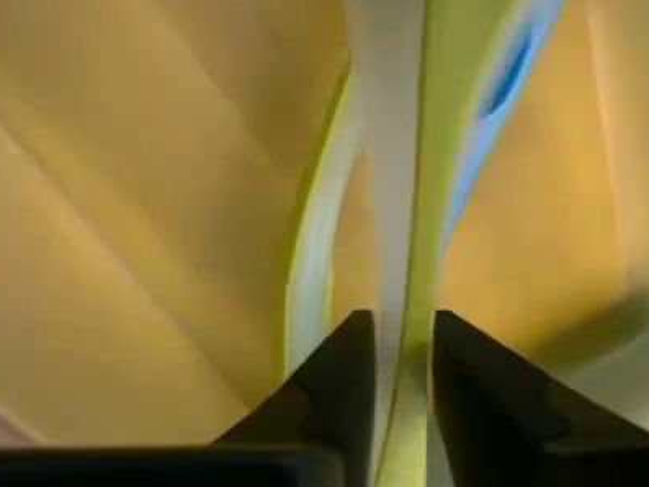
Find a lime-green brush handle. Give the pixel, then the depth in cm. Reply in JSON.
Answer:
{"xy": [396, 190], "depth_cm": 13.6}

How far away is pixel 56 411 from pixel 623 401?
0.217 meters

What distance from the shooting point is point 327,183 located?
14.6cm

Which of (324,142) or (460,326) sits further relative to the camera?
(324,142)

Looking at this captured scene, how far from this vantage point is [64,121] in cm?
14.8

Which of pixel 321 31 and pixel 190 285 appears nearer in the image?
pixel 321 31

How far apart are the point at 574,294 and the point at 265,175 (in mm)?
145

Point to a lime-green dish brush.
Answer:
(396, 255)

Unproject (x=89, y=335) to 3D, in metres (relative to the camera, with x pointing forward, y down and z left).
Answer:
(0.189, 0.032, 0.081)

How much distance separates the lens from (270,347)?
0.684 ft

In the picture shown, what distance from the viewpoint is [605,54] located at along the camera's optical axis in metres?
0.157

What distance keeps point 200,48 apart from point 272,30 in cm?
2.0

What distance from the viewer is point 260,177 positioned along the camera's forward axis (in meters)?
0.168

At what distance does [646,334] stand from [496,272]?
0.068 metres

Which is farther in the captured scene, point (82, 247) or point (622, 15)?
point (82, 247)

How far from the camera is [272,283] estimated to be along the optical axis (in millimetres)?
191

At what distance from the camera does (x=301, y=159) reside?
0.167 m

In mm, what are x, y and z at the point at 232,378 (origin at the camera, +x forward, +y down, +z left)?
(213, 53, 36)

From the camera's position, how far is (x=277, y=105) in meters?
0.156
